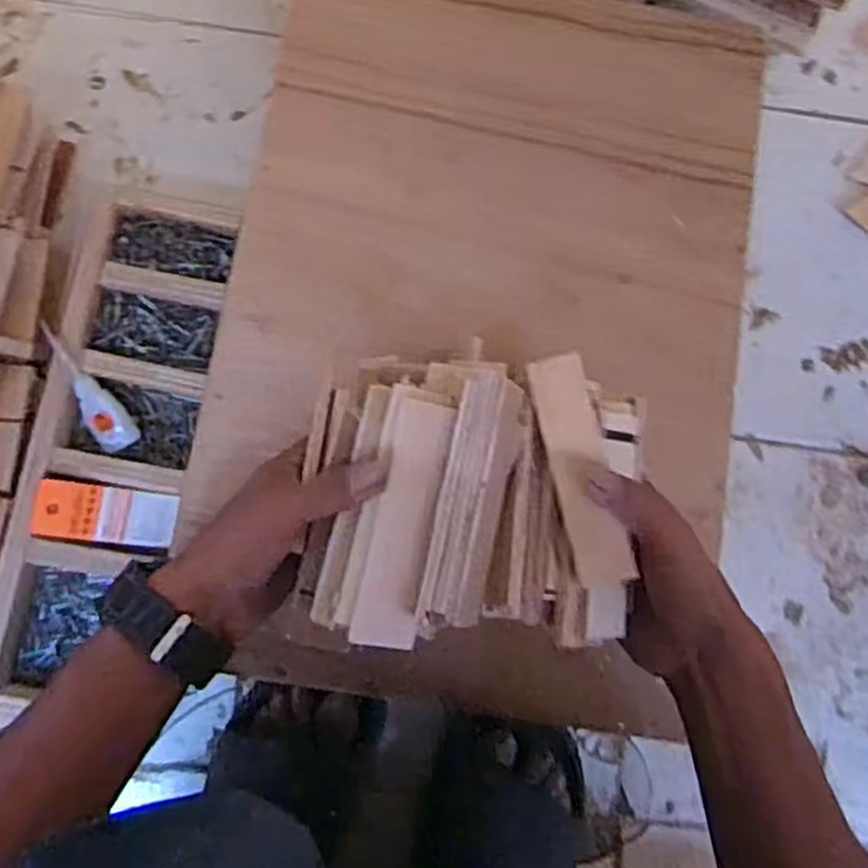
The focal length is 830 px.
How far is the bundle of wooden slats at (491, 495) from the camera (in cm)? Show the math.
Edge pixels: (303, 472), (640, 472)
Real size ≈ 17.6 cm
Size in the image = 640 − 303 = 337 px
Depth = focal length × real size ÷ size in the image = 830 × 17.6 ÷ 337 = 43.3 cm
